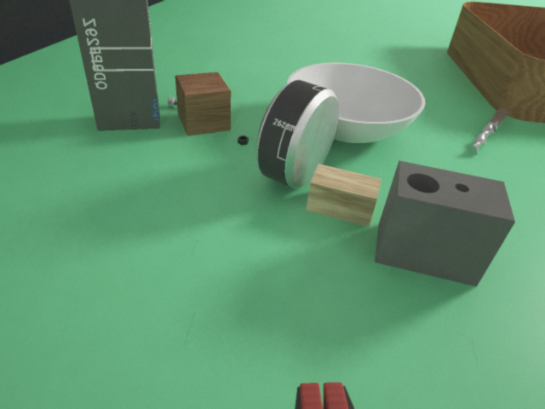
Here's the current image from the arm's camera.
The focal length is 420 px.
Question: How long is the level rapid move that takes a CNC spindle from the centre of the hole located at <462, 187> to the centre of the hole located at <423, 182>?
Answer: 0.026m

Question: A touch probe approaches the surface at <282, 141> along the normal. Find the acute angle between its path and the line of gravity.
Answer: 68 degrees

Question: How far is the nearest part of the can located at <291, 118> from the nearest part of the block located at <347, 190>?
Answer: 0.007m

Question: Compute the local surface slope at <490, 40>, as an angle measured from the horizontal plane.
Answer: 90 degrees

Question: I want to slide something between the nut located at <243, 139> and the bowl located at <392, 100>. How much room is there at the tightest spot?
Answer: 0.055m

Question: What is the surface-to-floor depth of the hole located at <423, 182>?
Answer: 0.012m

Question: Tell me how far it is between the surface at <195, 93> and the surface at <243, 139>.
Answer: 0.063m

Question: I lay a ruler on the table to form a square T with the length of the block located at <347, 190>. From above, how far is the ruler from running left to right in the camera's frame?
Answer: 76 degrees

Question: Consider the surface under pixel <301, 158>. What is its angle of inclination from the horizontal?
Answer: 90 degrees

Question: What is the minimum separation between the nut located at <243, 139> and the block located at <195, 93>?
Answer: 0.020m

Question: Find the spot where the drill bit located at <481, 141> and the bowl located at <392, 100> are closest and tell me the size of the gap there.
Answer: 0.064m

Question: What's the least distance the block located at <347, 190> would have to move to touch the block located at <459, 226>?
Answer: 0.007m

